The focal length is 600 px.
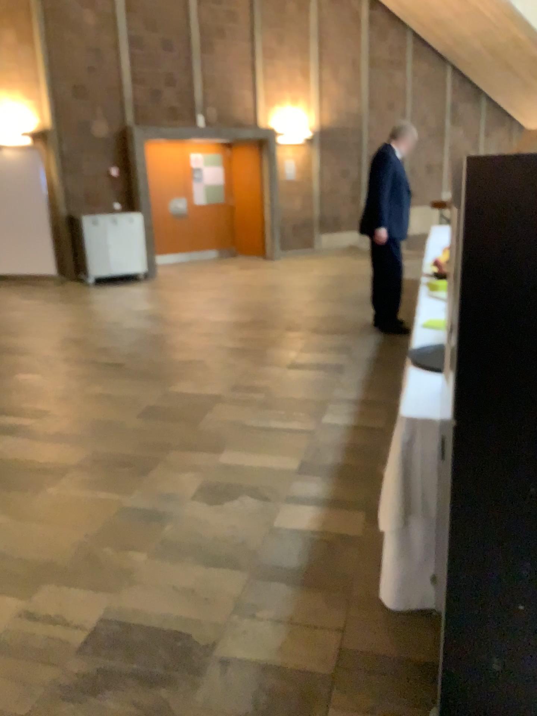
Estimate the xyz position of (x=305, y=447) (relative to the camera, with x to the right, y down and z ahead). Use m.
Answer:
(0.20, 0.52, 3.42)

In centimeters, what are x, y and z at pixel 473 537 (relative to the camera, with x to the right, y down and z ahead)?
(45, 40, 134)

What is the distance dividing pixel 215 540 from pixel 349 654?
0.83 m

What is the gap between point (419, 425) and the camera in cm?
198

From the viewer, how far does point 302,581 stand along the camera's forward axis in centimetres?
231

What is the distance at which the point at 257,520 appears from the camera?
8.96 ft

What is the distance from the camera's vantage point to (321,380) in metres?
4.48

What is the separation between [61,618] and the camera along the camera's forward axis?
7.10 feet

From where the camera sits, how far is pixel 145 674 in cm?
190

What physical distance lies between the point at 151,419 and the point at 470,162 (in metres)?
3.04

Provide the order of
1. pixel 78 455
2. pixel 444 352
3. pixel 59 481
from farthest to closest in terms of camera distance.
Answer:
1. pixel 78 455
2. pixel 59 481
3. pixel 444 352

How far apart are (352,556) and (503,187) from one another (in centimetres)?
174

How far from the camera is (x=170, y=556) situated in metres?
2.50

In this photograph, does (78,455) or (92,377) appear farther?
(92,377)

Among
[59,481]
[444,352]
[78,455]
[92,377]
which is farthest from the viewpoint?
[92,377]

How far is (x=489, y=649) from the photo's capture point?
1409 millimetres

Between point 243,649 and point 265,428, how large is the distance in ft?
5.91

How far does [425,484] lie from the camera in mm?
2055

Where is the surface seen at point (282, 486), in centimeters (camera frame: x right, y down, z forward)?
(6, 65, 301)

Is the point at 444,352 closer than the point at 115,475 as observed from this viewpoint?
Yes

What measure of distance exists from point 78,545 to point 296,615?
1029 mm

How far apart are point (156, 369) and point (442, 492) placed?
3586mm
